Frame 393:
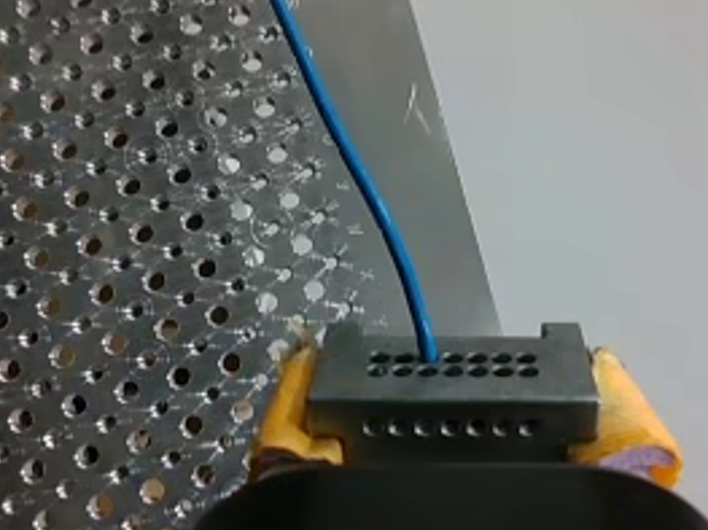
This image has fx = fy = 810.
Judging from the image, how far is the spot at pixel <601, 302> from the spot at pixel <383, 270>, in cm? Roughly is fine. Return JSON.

{"estimate_cm": 10}

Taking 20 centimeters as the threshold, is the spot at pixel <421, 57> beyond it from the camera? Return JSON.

{"estimate": true}

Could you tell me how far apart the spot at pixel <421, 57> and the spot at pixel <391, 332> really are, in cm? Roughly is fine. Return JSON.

{"estimate_cm": 12}

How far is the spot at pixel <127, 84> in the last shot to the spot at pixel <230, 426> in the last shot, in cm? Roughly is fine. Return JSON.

{"estimate_cm": 14}

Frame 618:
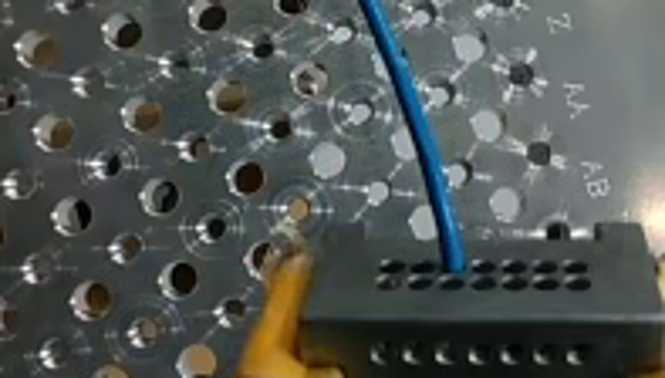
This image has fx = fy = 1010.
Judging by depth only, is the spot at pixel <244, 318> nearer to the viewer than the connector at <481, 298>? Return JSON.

{"estimate": false}

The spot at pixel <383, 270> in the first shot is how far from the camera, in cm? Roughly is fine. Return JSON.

{"estimate_cm": 34}

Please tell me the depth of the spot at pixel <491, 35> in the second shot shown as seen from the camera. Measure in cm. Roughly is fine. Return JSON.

{"estimate_cm": 24}

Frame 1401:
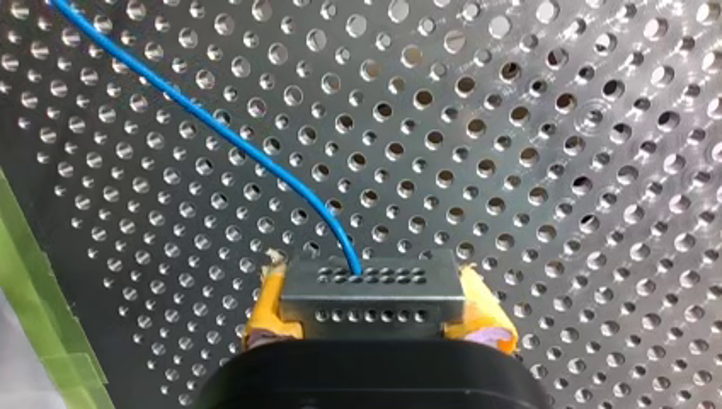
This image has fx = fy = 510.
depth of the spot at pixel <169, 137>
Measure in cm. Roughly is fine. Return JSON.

{"estimate_cm": 27}

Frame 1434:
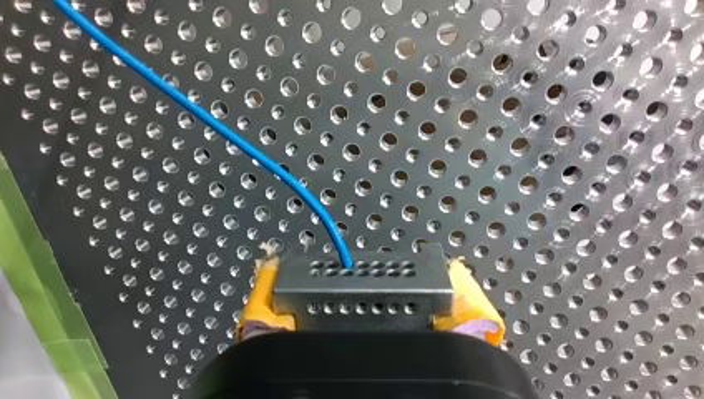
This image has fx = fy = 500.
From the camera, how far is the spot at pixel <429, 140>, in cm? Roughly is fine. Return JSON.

{"estimate_cm": 25}

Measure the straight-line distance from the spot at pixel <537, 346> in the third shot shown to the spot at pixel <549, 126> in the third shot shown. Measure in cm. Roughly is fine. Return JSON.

{"estimate_cm": 12}

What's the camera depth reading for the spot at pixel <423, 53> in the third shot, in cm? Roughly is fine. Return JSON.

{"estimate_cm": 23}

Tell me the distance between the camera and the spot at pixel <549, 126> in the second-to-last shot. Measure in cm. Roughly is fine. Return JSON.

{"estimate_cm": 24}

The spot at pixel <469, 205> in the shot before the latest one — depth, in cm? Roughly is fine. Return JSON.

{"estimate_cm": 26}

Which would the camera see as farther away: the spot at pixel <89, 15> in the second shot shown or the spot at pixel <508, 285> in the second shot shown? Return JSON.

{"estimate": "spot at pixel <89, 15> in the second shot shown"}

